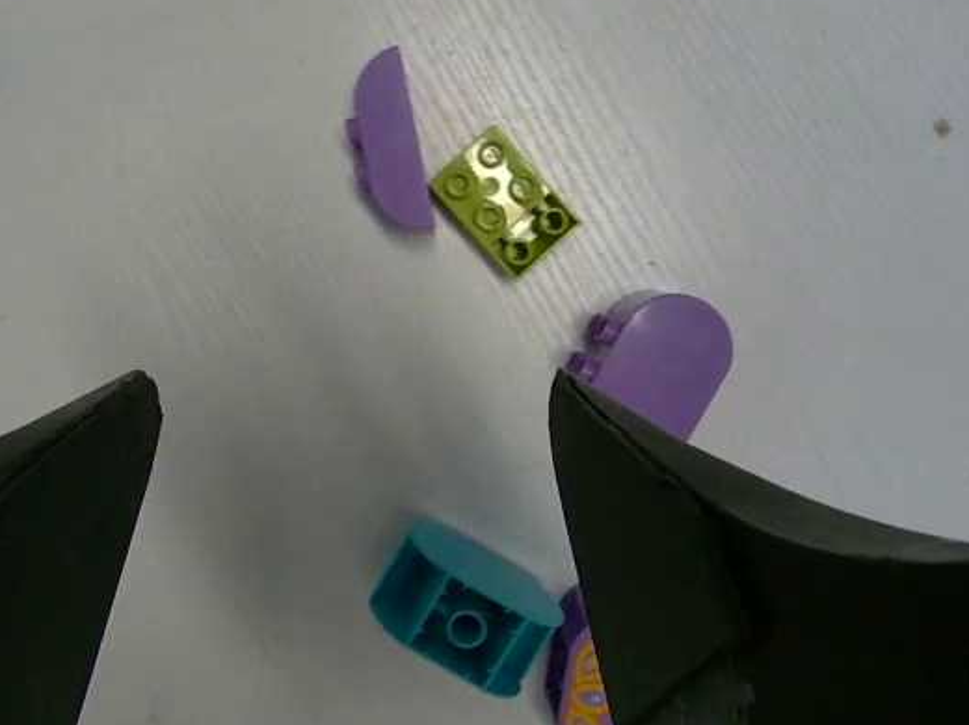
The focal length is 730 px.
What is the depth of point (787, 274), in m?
0.27
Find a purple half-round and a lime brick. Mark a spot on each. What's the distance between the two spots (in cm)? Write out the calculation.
Purple half-round: pixel (387, 138), depth ~ 24.8 cm
Lime brick: pixel (508, 203), depth ~ 25.7 cm
Offset in the image plane ~ 4.7 cm
Depth offset = 25.7 - 24.8 = 0.9 cm
Distance = sqrt(offset in the image plane**2 + depth offset**2) = sqrt(4.7**2 + 0.9**2) = 4.8 cm
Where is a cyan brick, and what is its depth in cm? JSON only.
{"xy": [467, 610], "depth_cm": 24.5}
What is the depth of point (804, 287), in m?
0.27
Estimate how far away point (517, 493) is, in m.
0.28
